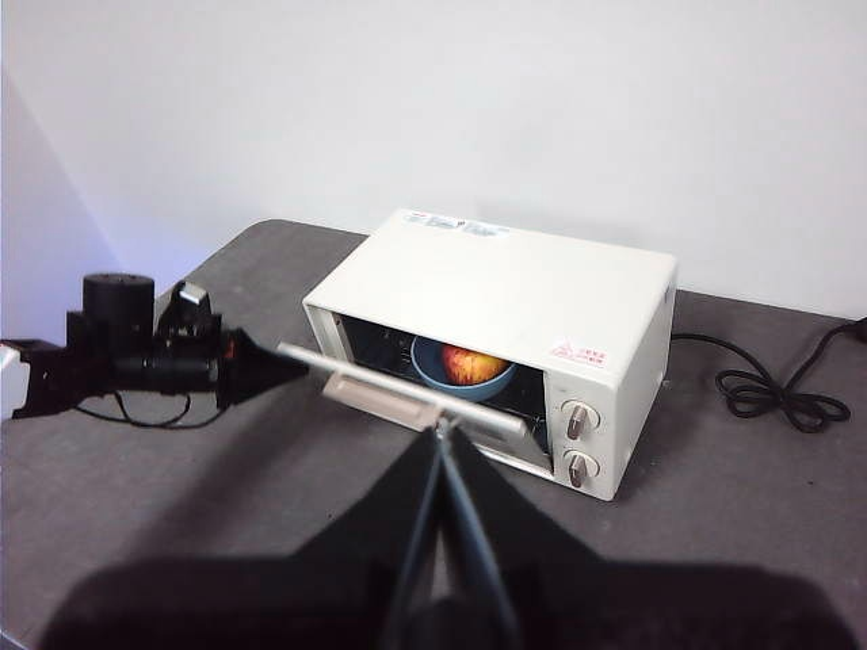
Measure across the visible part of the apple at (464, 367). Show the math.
True span ≈ 5.6 cm
Endpoints: (444, 362), (495, 375)
Span in pixels = √((495 - 444)² + (375 - 362)²) = 53 px
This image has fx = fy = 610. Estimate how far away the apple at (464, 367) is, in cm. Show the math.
Depth = focal length · true span / span in pixels = 610 · 5.6 / 53 = 64.5 cm
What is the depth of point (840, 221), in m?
0.743
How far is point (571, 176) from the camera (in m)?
0.876
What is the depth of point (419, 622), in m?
0.101
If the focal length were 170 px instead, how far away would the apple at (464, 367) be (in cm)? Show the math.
Depth = focal length · true span / span in pixels = 170 · 5.6 / 53 = 18.0 cm
